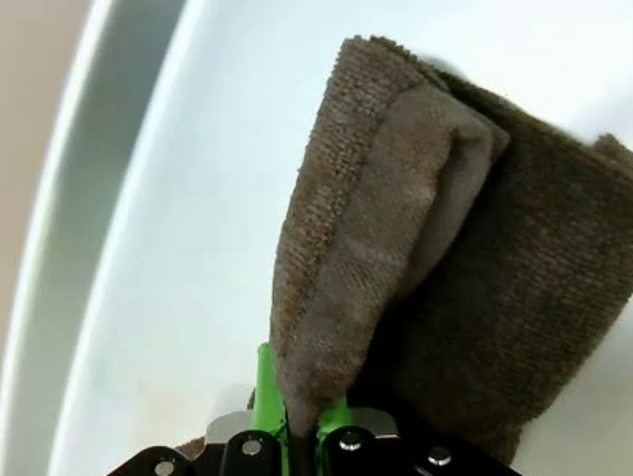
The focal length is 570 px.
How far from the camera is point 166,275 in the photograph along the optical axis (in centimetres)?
19.1

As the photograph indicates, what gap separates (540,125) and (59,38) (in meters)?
0.186

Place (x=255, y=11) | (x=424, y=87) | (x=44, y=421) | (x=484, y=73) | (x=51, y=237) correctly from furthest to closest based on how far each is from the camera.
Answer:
(x=44, y=421) → (x=51, y=237) → (x=255, y=11) → (x=484, y=73) → (x=424, y=87)

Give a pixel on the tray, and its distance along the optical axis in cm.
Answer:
(88, 134), 17.5 cm

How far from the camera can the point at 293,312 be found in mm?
116

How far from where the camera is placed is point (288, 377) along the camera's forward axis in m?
0.116

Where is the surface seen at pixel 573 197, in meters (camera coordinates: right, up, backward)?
(0.048, 0.007, -0.099)

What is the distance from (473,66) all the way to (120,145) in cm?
11.5

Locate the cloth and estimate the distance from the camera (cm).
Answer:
(485, 276), 10.9 cm

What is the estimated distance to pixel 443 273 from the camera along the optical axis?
113 mm

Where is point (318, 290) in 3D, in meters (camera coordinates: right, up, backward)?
(0.001, -0.010, -0.111)

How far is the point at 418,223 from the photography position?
0.330 ft

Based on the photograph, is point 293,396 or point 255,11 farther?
point 255,11

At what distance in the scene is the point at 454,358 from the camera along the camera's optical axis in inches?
4.50

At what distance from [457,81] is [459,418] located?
0.229 feet

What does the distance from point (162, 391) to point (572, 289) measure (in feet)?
0.491

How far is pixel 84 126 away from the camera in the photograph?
0.567 feet

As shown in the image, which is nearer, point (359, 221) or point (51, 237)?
point (359, 221)

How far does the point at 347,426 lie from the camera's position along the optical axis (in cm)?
10.5
